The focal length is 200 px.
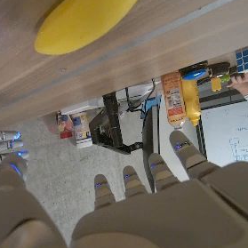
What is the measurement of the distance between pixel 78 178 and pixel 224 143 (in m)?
1.32

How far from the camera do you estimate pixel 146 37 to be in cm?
28.8

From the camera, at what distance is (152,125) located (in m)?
0.82

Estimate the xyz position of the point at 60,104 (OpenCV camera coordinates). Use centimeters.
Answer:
(-20.6, -5.7, 62.1)

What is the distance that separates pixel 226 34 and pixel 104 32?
27.5 centimetres

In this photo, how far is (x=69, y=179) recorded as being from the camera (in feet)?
3.97

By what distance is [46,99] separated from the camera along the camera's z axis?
0.50m

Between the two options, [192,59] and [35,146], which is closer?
[192,59]

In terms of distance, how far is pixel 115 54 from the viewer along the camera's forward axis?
32.0 cm

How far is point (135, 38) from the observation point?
0.935 feet

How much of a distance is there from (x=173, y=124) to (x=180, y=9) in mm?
539

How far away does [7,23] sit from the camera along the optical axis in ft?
0.58

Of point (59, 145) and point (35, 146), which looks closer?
point (35, 146)

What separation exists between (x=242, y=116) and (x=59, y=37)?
6.340 feet

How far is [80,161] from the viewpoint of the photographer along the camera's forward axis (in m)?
1.34

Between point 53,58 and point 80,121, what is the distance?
3.196 ft

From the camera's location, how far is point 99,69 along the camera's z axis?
0.38 m

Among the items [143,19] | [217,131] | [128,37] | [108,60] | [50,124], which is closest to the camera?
[143,19]

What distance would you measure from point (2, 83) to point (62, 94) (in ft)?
0.61

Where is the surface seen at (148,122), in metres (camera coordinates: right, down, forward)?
(0.100, -0.003, 0.865)

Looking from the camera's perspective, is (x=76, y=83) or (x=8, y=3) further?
(x=76, y=83)

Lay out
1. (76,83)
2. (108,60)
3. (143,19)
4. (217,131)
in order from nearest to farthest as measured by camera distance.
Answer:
(143,19) < (108,60) < (76,83) < (217,131)

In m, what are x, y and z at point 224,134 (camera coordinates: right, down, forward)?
(0.856, 0.097, 1.865)
